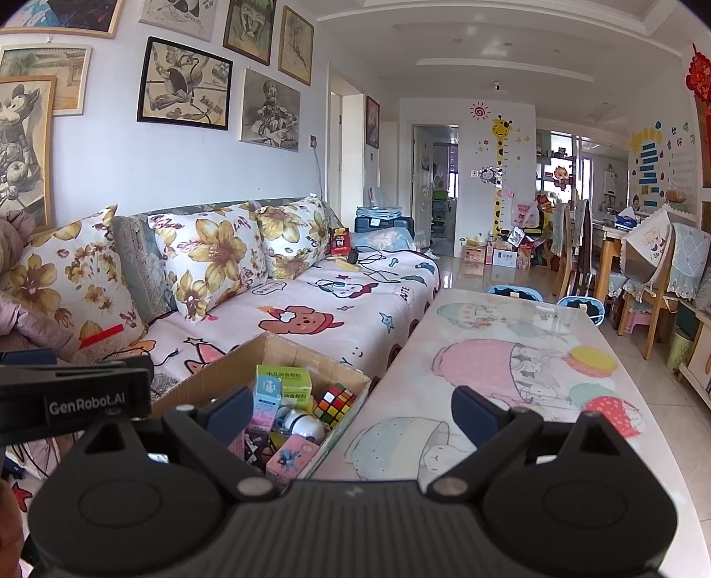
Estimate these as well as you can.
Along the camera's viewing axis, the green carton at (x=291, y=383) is 16.8 in out.
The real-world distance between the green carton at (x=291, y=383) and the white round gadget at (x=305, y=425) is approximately 2.4 in.
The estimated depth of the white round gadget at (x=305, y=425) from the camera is 15.3 in.
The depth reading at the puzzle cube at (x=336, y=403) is 17.7 in.
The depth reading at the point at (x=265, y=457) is 13.2 in.
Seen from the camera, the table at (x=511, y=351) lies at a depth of 25.7 in.
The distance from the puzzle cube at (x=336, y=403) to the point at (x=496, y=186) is 154.8 in.
